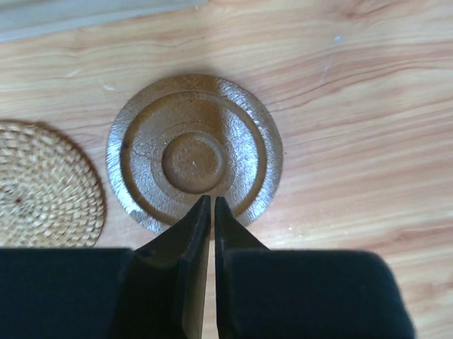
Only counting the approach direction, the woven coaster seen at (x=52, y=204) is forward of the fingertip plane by 0.6 inches.
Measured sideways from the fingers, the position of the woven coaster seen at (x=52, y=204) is 4.2 inches left.
